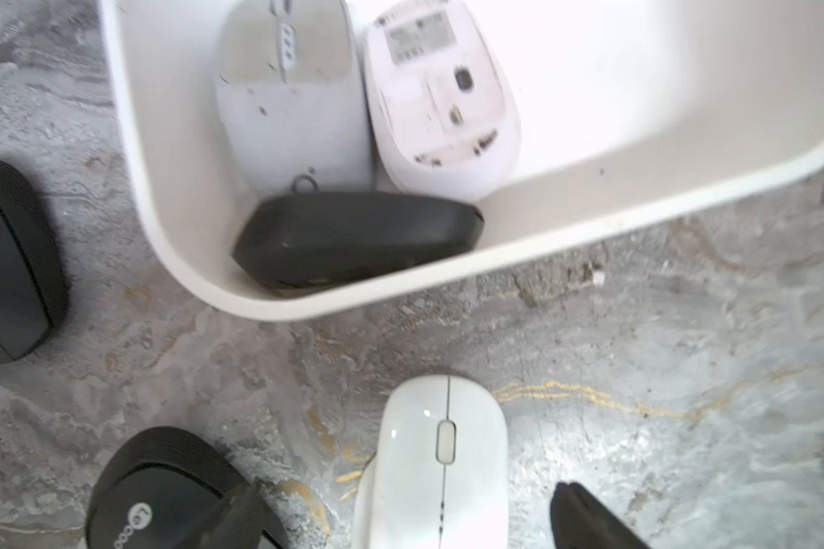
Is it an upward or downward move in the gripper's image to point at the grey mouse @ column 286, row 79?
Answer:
Up
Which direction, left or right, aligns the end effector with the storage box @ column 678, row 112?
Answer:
Right
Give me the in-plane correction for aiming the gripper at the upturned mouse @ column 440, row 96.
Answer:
0.5 inches right; 3.5 inches up
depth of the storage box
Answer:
6.8 inches
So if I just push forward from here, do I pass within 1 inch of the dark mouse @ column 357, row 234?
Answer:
No
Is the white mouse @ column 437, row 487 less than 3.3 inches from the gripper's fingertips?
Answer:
Yes
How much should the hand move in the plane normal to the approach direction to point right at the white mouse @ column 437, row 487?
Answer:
0.5 inches right; 1.7 inches down
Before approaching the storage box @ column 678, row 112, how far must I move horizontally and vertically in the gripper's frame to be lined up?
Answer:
5.2 inches right; 3.3 inches up
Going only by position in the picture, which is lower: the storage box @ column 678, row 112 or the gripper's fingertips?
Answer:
The gripper's fingertips
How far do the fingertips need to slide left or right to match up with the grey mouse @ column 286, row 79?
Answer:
1.9 inches left
